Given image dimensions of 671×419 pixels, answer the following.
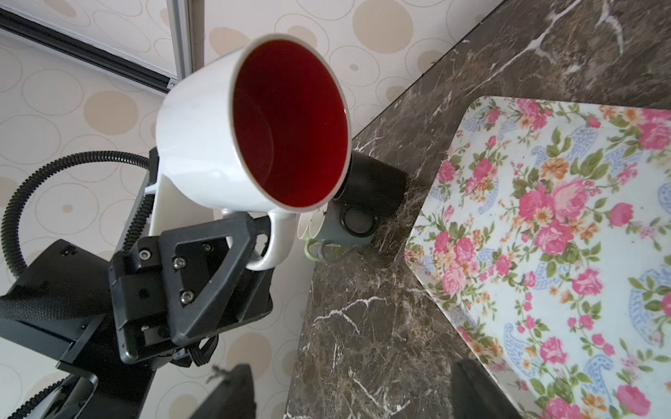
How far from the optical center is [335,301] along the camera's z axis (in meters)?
0.62

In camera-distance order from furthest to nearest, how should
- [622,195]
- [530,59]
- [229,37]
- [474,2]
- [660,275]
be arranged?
1. [229,37]
2. [474,2]
3. [530,59]
4. [622,195]
5. [660,275]

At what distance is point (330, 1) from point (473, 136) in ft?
1.05

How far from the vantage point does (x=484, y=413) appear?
7.0 centimetres

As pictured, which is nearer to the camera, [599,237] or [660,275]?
[660,275]

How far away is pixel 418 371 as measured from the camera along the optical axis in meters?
0.36

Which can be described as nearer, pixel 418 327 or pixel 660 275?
pixel 660 275

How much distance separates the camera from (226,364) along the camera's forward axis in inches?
29.95

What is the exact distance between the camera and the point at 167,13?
59.5cm

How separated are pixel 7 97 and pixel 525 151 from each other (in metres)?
0.96

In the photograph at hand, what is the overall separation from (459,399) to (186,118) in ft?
0.52

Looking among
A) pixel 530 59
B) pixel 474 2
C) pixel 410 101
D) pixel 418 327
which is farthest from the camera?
pixel 410 101

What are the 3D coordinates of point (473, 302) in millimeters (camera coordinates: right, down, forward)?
(137, 86, 304)

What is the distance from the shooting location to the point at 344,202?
0.49 meters

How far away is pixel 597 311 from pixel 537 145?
0.14m

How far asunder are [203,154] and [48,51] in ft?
2.83

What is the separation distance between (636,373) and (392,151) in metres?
0.44

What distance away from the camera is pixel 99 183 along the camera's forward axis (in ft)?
2.38

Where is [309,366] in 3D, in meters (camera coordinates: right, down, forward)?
(-0.051, 0.303, 0.662)

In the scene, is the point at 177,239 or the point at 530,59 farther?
the point at 530,59

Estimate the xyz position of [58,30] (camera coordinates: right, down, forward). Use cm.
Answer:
(-59.9, -36.7, 70.7)

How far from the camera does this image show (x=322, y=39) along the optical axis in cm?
57.5

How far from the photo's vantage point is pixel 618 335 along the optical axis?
189mm
